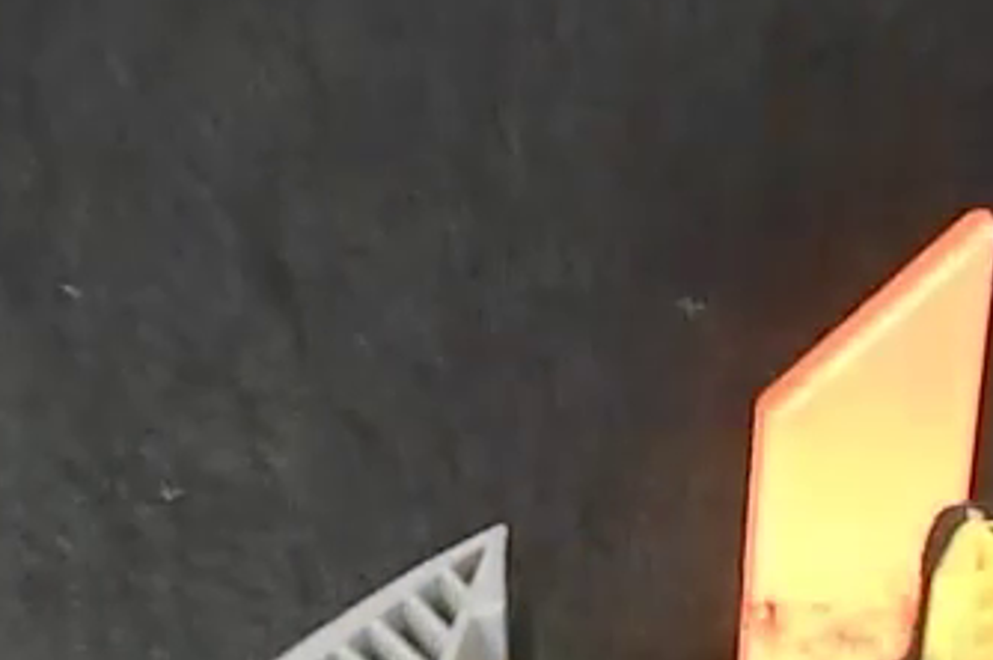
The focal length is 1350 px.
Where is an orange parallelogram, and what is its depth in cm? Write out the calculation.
Pixel: (869, 426)
Endpoints: (750, 483), (945, 505)
Size in pixels = √((945 − 750)² + (505 − 483)²) = 196 px
Real size ≈ 2.4 cm
Depth = focal length × real size / size in pixels = 1350 × 2.4 / 196 = 16.5 cm
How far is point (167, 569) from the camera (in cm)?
16.8
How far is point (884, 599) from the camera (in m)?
0.167
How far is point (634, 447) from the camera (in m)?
0.165
